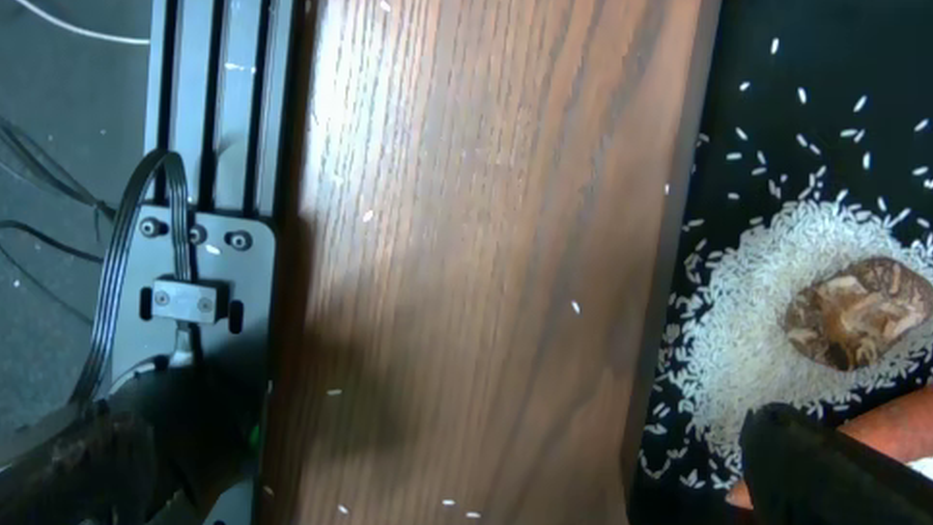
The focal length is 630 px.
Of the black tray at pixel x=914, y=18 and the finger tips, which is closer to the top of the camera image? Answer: the black tray at pixel x=914, y=18
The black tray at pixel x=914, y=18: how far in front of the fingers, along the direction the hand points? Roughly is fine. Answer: 21 cm
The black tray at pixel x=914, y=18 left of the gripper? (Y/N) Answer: N
